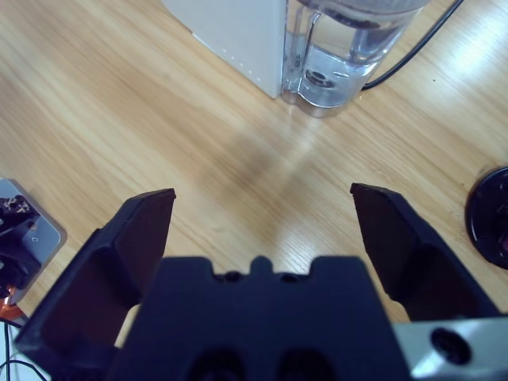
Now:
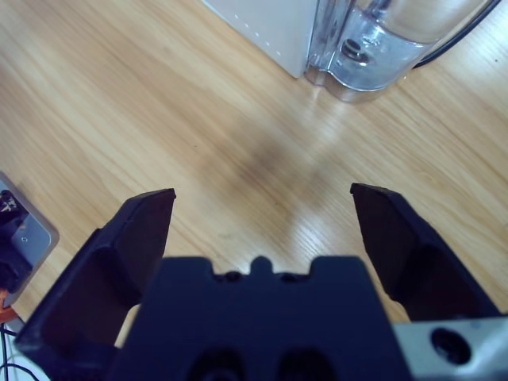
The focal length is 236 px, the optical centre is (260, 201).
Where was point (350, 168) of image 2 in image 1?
[321, 170]
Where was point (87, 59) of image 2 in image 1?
[98, 83]
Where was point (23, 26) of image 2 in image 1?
[37, 53]
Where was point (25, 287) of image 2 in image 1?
[31, 285]
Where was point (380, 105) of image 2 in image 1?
[342, 119]
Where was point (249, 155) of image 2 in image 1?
[239, 162]
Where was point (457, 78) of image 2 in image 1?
[402, 96]
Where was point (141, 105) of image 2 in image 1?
[145, 121]
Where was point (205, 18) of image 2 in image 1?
[199, 51]
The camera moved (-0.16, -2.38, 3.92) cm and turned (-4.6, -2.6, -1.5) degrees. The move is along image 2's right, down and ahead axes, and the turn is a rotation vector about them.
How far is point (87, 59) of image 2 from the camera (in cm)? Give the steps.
Same point in image 1: (98, 83)
Lens distortion: small
Without the rotation = (98, 83) rotated by (4.6, 2.6, 1.5) degrees = (110, 58)
Disparity in x = 110 − 87 = 23 px
Pixels from centre = 110 − 260 = -150 px
Depth = (focal length × move right − pixels from centre × move ahead) / disparity = (236 × (-0.16) − (-150) × 3.92) / 23 = (-37.76 − (-588)) / 23 = 550.24 / 23 = 23.9 cm
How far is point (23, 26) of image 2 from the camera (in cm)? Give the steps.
Same point in image 1: (37, 53)
Lens distortion: too large to triangulate
Depth by eye ≈ 23.7 cm
